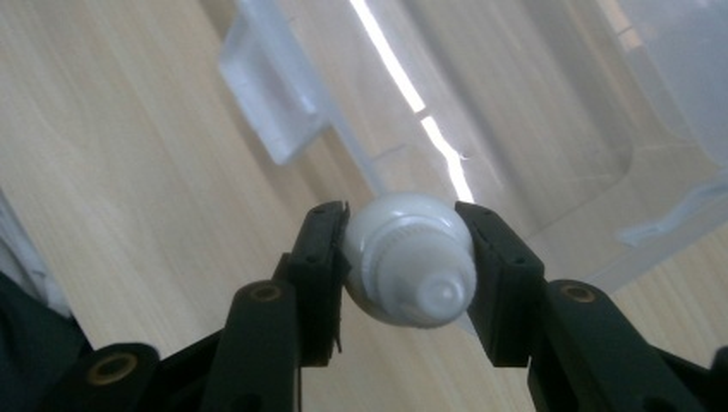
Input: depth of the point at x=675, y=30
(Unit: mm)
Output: 260 mm
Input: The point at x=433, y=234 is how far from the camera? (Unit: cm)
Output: 7 cm
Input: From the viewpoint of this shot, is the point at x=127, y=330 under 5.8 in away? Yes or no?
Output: no
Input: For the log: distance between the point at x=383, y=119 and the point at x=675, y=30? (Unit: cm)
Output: 21 cm
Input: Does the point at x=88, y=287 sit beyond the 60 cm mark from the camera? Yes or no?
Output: no
